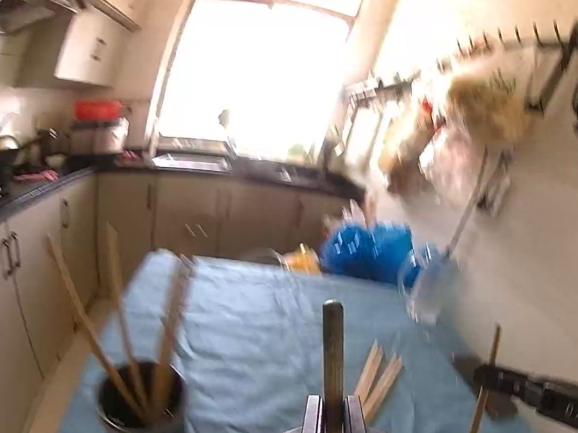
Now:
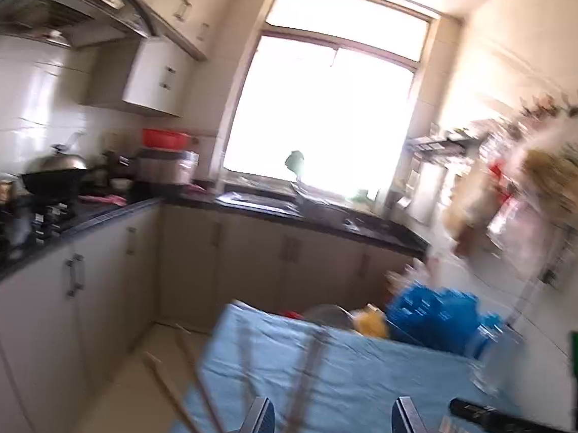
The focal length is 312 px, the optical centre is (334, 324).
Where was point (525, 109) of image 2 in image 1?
[461, 50]
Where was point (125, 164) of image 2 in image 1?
[56, 138]
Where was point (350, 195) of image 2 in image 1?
[285, 150]
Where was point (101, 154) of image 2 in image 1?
[35, 134]
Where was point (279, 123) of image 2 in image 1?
[212, 82]
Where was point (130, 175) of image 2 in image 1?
[65, 150]
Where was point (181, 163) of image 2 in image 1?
[114, 131]
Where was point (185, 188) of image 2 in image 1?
[118, 156]
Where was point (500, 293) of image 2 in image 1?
[435, 226]
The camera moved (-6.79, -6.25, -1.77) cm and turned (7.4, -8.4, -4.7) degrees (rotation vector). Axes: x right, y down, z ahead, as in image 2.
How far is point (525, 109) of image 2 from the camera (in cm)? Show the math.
Match in image 1: (461, 50)
Lens distortion: too large to triangulate
Estimated depth ~ 80.3 cm
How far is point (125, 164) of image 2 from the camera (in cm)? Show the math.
Match in image 1: (56, 138)
Lens distortion: too large to triangulate
Estimated depth ~ 130.4 cm
